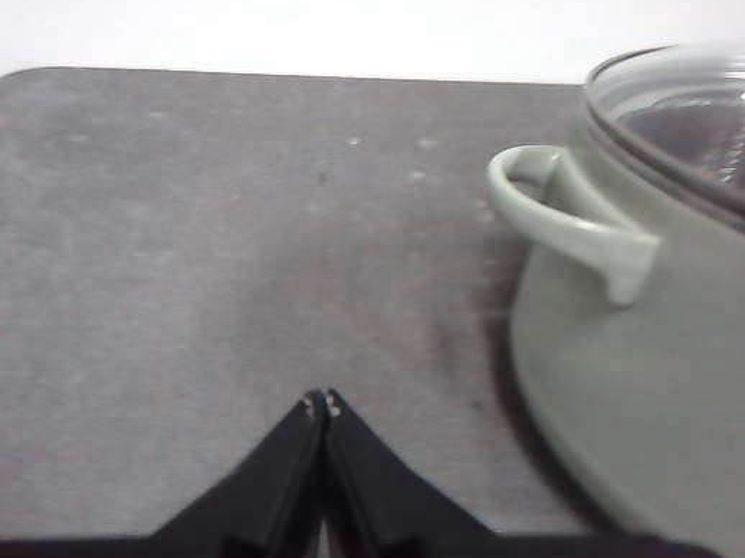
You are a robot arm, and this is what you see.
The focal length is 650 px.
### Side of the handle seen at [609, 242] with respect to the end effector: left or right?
right

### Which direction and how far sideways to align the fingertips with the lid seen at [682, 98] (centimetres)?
right: 16.7

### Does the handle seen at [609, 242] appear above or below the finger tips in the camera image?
above

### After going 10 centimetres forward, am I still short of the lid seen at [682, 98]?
yes

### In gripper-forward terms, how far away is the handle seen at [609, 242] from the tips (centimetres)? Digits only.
7.1

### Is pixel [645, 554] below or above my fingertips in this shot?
below

